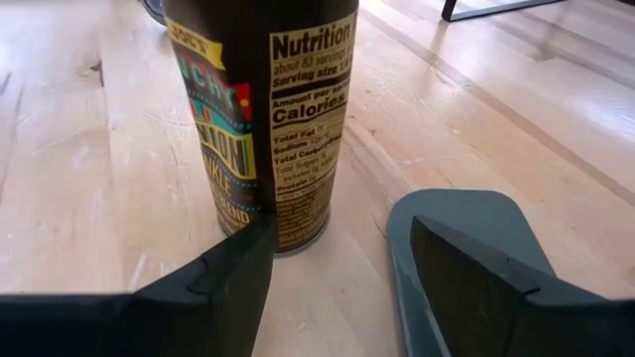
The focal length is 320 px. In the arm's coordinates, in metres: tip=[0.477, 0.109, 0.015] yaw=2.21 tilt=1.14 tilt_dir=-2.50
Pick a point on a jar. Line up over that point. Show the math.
Jar: pixel (263, 120)
Where the gripper would land: (344, 268)
Gap right in the image ≈ -0.023 m
Gap up in the image ≈ 0.004 m
Image right, in the arm's axes = (cos(yaw), sin(yaw)) = (cos(2.21), sin(2.21)) = (-0.597, 0.803)
Image up, in the arm's axes = (-sin(yaw), cos(yaw)) = (-0.803, -0.597)
Move = gap right × image right + gap up × image up = -0.023 × (-0.597, 0.803) + 0.004 × (-0.803, -0.597) = (0.011, -0.021) m
New position = tip + move = (0.477, 0.109) + (0.011, -0.021) = (0.488, 0.088) m
Distance to move = √(0.011² + (-0.021)²) = 0.024 m
Lined up before the move (within 0.02 m)? 0.024 ≥ 0.02, so no
